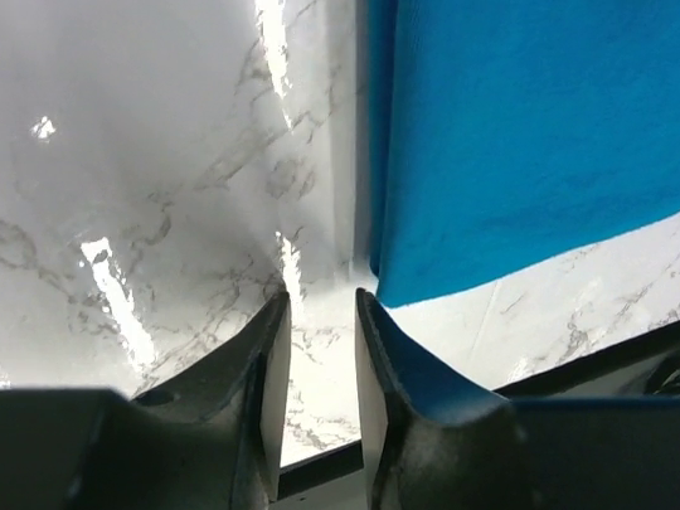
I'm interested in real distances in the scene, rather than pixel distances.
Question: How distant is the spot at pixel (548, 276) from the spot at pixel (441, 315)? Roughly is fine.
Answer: 5cm

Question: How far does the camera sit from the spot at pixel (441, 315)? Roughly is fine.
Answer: 19cm

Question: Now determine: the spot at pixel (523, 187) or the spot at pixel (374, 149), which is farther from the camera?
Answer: the spot at pixel (523, 187)

